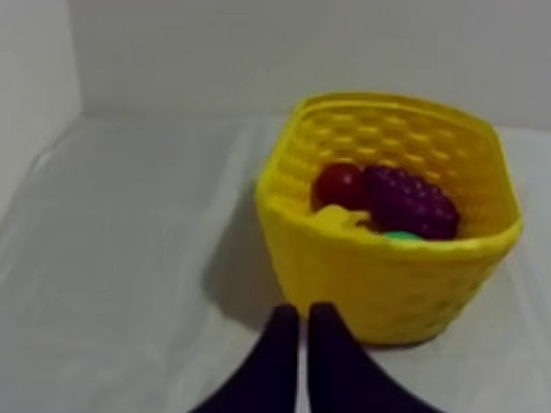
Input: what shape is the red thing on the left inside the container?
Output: it looks round, like a ball.
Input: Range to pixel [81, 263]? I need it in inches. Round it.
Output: 19 inches
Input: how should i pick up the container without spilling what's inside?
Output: keep it upright and lift slowly
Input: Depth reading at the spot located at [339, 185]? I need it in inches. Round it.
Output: 19 inches
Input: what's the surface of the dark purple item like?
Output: it's covered in rounded bumps, like a bunch of grapes.
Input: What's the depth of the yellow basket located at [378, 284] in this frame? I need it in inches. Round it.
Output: 13 inches
